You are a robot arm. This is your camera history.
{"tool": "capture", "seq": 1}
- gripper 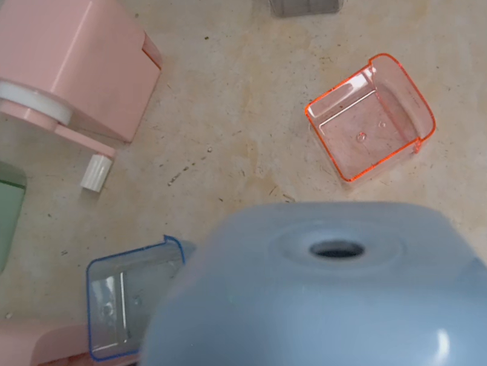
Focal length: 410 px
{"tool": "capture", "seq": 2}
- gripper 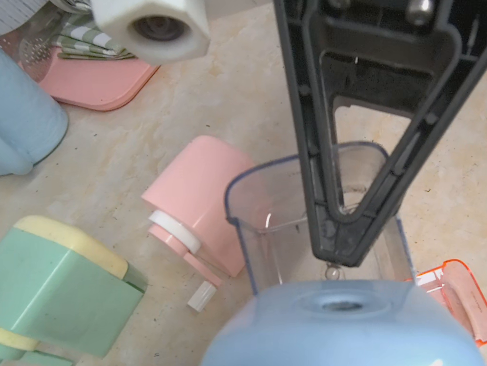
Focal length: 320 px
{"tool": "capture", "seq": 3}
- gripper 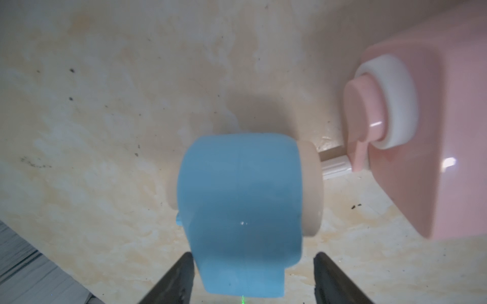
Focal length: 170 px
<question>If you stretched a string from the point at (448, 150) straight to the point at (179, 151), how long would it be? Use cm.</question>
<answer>13.0 cm.</answer>
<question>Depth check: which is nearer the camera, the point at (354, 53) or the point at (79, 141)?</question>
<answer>The point at (354, 53).</answer>
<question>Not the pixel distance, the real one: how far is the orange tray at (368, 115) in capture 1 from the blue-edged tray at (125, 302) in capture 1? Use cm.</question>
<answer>17.5 cm.</answer>
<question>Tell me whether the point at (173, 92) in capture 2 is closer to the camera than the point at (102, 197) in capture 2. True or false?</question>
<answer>False.</answer>
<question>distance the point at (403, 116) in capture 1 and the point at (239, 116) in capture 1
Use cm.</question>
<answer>10.3 cm.</answer>
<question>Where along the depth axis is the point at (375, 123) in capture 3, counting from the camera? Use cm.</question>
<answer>6.3 cm.</answer>
